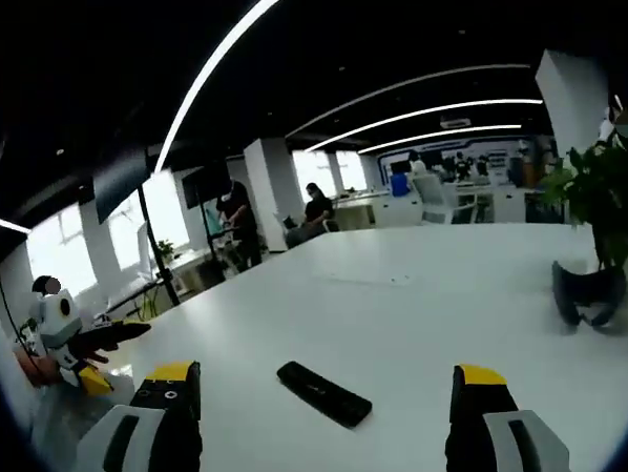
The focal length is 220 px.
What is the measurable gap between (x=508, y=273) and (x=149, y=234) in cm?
128.4

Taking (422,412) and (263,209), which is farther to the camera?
(263,209)

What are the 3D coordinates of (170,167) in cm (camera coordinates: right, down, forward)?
(-269.8, -136.0, 343.1)

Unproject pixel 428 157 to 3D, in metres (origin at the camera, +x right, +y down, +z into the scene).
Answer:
(2.805, -2.033, 4.751)

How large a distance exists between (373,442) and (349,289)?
1.253 feet

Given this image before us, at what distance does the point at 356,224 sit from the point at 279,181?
1.656 metres

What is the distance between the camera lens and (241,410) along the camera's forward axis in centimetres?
21.7

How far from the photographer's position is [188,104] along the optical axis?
1.835 metres

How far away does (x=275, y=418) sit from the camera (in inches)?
7.84

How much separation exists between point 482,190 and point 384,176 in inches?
130.12

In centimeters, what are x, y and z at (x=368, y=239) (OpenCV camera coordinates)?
(23.5, 1.2, 94.9)

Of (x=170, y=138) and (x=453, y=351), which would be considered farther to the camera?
(x=170, y=138)

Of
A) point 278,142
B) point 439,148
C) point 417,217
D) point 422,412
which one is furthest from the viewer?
point 439,148

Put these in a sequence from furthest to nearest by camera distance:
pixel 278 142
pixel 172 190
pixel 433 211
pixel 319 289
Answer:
1. pixel 278 142
2. pixel 172 190
3. pixel 433 211
4. pixel 319 289

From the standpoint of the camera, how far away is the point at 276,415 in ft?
0.671

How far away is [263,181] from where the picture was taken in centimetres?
394.5

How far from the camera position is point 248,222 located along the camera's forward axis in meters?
2.473

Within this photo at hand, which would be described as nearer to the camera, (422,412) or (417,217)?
(422,412)

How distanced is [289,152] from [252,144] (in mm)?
748

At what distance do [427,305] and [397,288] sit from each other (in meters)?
0.101

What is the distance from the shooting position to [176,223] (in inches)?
137.25

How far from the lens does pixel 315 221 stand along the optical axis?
9.516 ft

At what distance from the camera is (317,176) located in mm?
5136
